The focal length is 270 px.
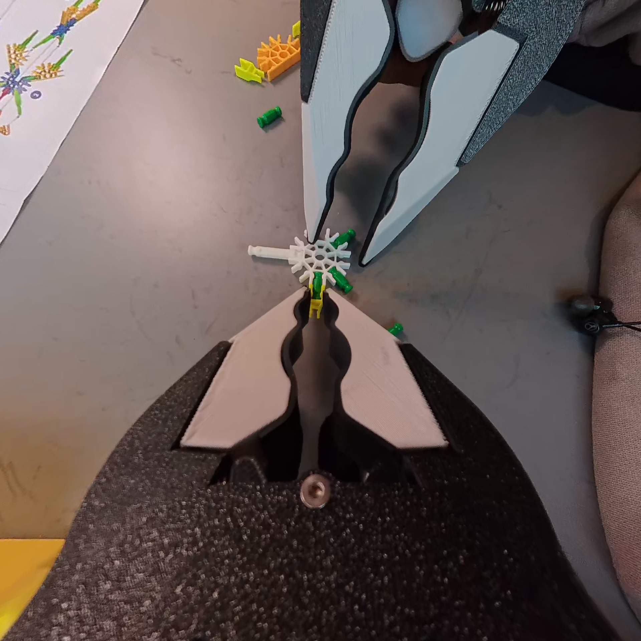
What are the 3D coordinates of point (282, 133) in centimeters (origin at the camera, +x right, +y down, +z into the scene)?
(-2.6, -13.0, 18.6)

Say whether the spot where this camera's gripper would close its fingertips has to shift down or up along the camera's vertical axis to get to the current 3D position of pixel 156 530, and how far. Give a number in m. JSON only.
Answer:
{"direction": "down", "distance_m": 0.051}

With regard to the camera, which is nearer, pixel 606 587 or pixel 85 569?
pixel 85 569

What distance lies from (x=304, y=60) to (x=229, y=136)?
0.095m

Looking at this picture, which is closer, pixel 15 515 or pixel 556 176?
pixel 15 515

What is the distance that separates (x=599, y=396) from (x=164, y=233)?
0.899 feet

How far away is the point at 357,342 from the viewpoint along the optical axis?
0.322 feet

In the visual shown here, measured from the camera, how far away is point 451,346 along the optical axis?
16.2 cm

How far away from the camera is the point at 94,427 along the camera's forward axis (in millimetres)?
143

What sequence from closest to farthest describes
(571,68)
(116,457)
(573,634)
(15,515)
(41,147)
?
(573,634) < (116,457) < (15,515) < (41,147) < (571,68)

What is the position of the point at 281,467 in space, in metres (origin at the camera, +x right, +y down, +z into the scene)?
(-0.020, 0.078, 0.142)

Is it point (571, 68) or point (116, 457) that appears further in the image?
point (571, 68)

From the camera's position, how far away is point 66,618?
0.126 ft

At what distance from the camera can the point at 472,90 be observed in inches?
4.19

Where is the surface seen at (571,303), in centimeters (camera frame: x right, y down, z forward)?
(15.1, -1.0, 16.2)

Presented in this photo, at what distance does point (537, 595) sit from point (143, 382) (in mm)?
170

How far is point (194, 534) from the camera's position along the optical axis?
4.6cm

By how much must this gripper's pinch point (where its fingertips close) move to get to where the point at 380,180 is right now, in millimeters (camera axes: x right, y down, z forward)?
(41, -81, 30)

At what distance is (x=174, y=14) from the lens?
0.202 meters

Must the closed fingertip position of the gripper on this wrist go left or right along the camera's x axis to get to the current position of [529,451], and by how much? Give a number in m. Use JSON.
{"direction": "right", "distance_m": 0.117}

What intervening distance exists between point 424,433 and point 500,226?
0.568 ft

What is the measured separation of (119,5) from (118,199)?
0.163 metres

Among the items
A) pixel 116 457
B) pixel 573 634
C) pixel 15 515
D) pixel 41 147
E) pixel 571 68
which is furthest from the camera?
pixel 571 68

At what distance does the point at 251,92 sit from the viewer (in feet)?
0.630

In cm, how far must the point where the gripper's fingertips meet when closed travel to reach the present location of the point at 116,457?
11.2

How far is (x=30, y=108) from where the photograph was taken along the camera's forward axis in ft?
0.587

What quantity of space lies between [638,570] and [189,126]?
0.346 metres
